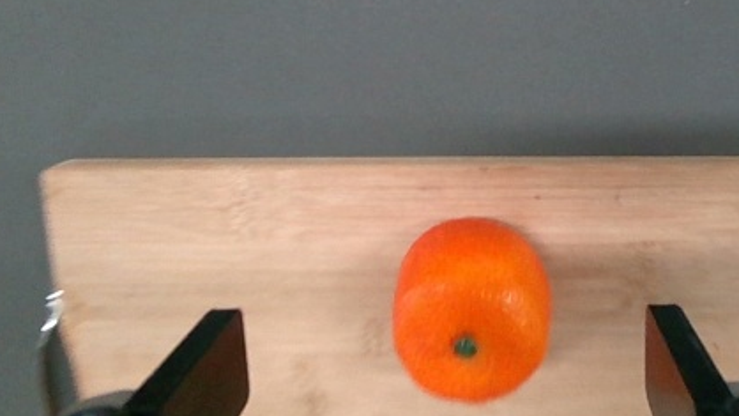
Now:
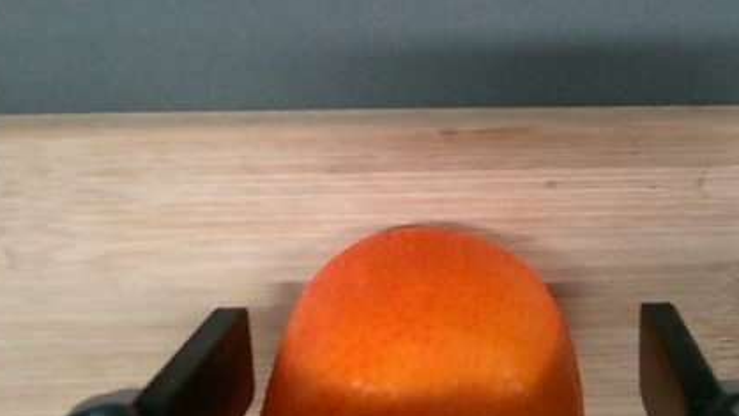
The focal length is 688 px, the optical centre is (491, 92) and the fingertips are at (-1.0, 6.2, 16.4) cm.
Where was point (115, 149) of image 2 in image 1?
[311, 176]
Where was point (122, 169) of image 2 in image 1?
[314, 186]
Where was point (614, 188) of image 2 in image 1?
[571, 200]
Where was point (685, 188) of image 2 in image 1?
[609, 200]
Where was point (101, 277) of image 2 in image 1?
[298, 245]
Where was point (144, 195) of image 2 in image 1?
[324, 200]
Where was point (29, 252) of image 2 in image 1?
[262, 230]
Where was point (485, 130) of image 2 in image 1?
[502, 168]
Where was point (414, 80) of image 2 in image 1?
[465, 141]
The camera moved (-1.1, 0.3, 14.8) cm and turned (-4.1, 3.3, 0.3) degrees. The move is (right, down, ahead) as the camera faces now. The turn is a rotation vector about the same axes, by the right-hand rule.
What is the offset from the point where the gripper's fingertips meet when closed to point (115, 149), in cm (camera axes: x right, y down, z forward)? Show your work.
Same point in image 1: (311, 176)
Lens distortion: small
Corrected for the turn = (311, 176) rotated by (4.1, -3.3, -0.3) degrees = (270, 128)
Shift in x = 270 - 115 = 155 px
Pixels from centre = 270 - 491 = -221 px
Depth = (focal length · move right - pixels from centre · move ahead) / shift = (688 · (-1.1) - (-221) · 14.8) / 155 = (-756.8 - (-3270.8)) / 155 = 2514 / 155 = 16.2 cm
Right of the camera = (x - centre x) · depth / focal length = (115 - 491) · 16.2 / 688 = -8.9 cm
Down from the camera = (y - centre y) · depth / focal length = (149 - 92) · 16.2 / 688 = 1.3 cm
Offset = (right, down, depth) - fingertips = (-8.9, 1.3, 16.2) - (-1.0, 6.2, 16.4) = (-7.9, -4.9, -0.2) cm
Between the fingers? no
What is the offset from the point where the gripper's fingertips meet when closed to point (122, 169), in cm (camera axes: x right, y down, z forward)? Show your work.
Same point in image 1: (314, 186)
Lens distortion: small
Corrected for the turn = (314, 186) rotated by (4.1, -3.3, -0.3) degrees = (273, 138)
Shift in x = 273 - 122 = 151 px
Pixels from centre = 273 - 491 = -218 px
Depth = (focal length · move right - pixels from centre · move ahead) / shift = (688 · (-1.1) - (-218) · 14.8) / 151 = (-756.8 - (-3226.4)) / 151 = 2469.6 / 151 = 16.4 cm
Right of the camera = (x - centre x) · depth / focal length = (122 - 491) · 16.4 / 688 = -8.8 cm
Down from the camera = (y - centre y) · depth / focal length = (169 - 92) · 16.4 / 688 = 1.8 cm
Offset = (right, down, depth) - fingertips = (-8.8, 1.8, 16.4) - (-1.0, 6.2, 16.4) = (-7.8, -4.4, 0.0) cm
Between the fingers? no
